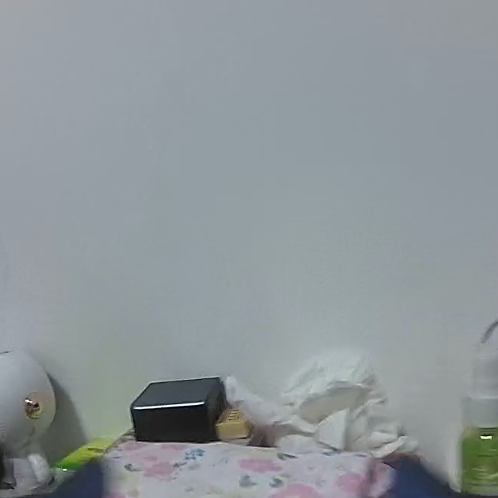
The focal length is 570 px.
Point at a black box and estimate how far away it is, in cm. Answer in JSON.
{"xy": [176, 410], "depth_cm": 35.4}
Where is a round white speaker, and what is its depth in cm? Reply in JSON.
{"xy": [7, 404], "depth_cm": 40.7}
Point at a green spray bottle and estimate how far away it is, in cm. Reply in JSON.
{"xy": [486, 444], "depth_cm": 28.2}
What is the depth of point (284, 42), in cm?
34.2
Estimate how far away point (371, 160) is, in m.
0.347
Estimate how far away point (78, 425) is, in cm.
46.2
